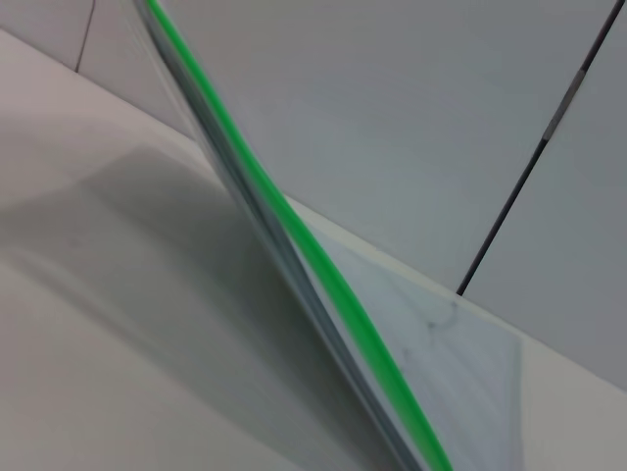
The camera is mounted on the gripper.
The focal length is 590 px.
- Could you estimate how far pixel column 361, row 132 is from the camera?
A: 69.9 centimetres B: 43.4 centimetres C: 112.6 centimetres
- B
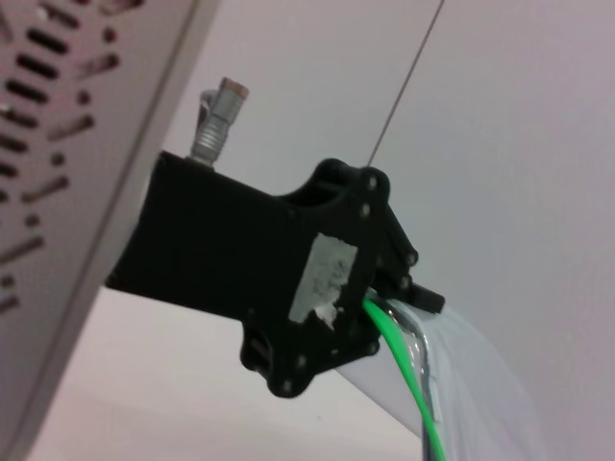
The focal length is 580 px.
- Could you estimate how far pixel column 586, row 407 is from the camera?
A: 40.7 centimetres B: 9.7 centimetres C: 19.9 centimetres
- A
